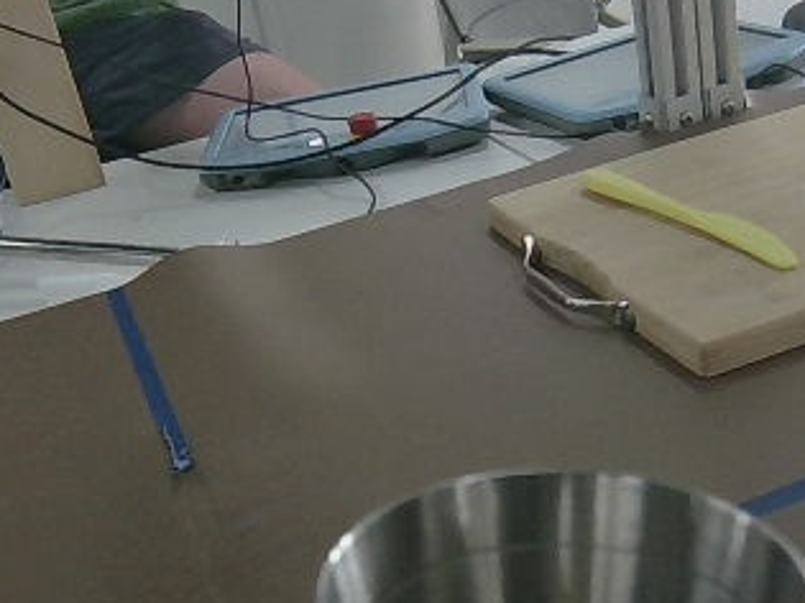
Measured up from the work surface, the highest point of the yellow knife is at 2.5 centimeters.
